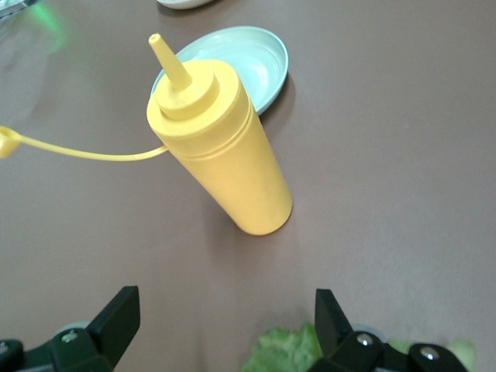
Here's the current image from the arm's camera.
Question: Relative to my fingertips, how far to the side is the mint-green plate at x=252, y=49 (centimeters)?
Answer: Estimate: 1.7 cm right.

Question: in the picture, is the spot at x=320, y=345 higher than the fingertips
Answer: No.

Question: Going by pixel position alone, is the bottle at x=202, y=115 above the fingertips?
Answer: Yes.

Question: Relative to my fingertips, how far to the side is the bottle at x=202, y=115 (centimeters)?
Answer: Estimate: 1.5 cm left.

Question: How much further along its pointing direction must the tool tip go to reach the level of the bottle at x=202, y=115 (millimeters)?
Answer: Looks like 14 mm.

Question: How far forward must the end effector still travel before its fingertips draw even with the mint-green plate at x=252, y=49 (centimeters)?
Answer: Something like 29.5 cm.

